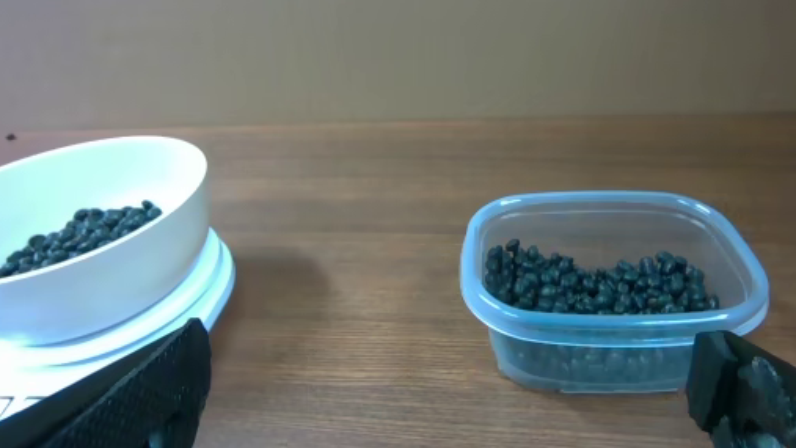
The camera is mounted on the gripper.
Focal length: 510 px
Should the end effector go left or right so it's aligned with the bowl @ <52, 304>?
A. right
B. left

B.

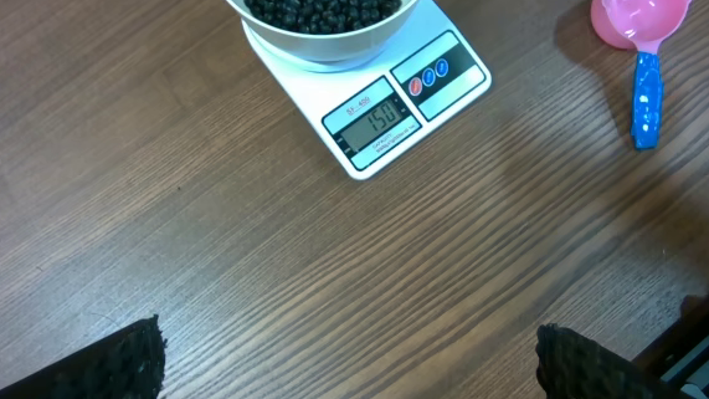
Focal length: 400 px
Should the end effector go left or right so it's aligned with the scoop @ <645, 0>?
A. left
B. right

B.

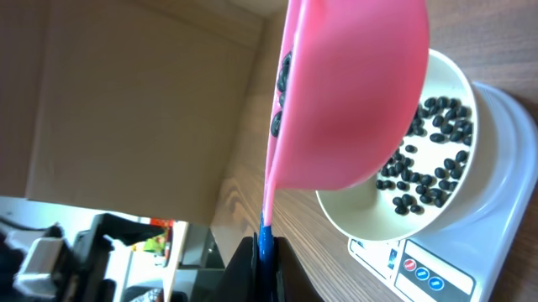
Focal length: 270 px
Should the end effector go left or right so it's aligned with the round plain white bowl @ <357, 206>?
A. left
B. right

B.

